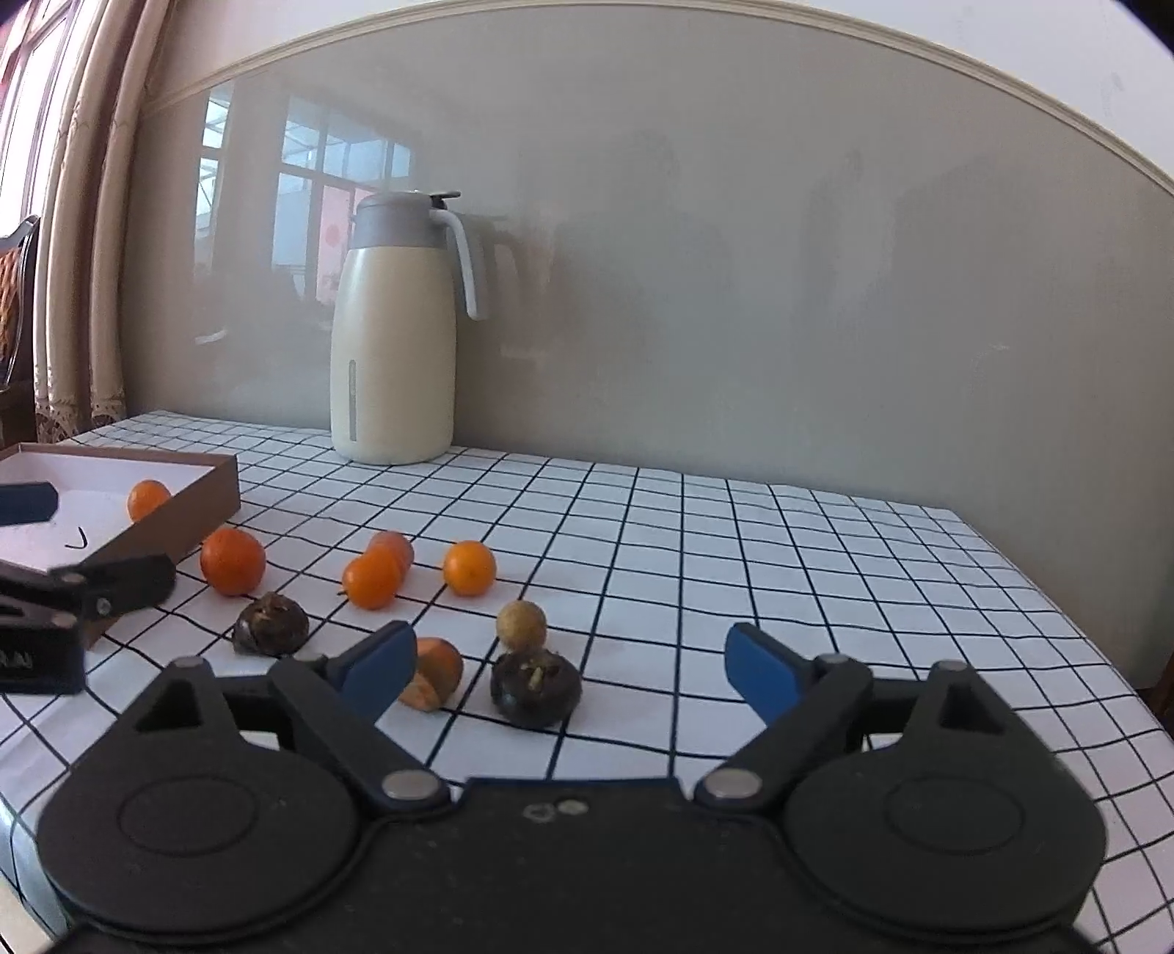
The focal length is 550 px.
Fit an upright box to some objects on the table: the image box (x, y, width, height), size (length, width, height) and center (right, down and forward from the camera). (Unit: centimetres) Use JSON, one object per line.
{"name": "brown round fruit", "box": [490, 648, 92, 81], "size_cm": [3.8, 2.5, 2.5], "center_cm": [-2.2, 9.4, 22.2]}

